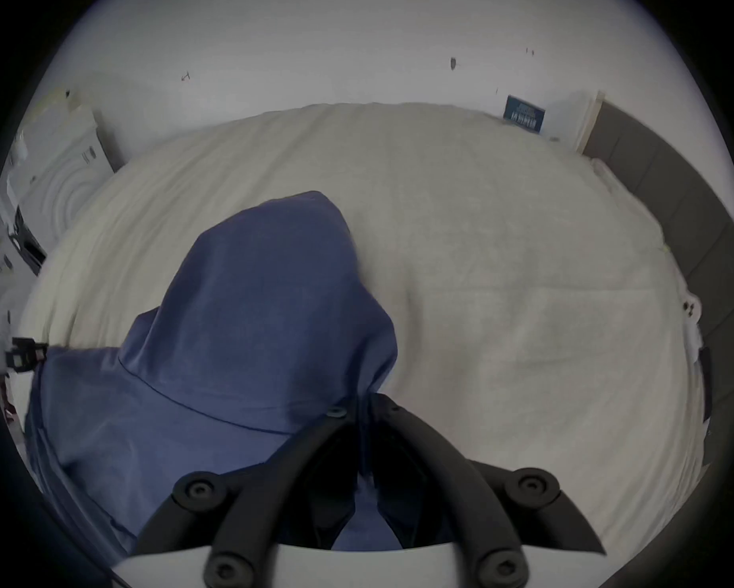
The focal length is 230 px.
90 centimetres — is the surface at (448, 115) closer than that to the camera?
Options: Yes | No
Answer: Yes
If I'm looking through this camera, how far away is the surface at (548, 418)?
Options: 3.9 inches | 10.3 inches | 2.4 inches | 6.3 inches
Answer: 3.9 inches
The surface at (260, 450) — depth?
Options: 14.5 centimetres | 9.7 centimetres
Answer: 9.7 centimetres
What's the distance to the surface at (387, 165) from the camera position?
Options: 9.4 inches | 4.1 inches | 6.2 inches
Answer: 9.4 inches
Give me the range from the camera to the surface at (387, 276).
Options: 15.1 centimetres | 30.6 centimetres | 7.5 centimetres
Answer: 15.1 centimetres
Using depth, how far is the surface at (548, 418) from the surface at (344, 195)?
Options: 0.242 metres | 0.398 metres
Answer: 0.242 metres
